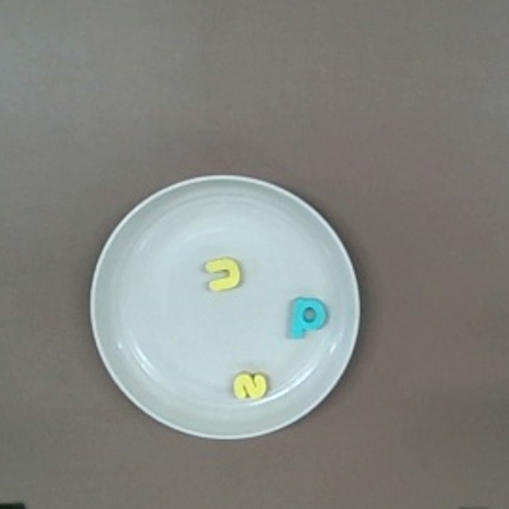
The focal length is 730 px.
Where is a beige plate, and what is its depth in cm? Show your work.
Pixel: (163, 334)
Opposite edges: (89, 307), (359, 307)
Size in pixels = 359 - 89 = 270 px
Actual size ≈ 19.9 cm
Distance from the camera = focal length · actual size / size in pixels = 730 · 19.9 / 270 = 53.8 cm
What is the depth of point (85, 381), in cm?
57.3
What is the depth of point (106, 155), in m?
0.547
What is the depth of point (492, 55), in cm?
52.9
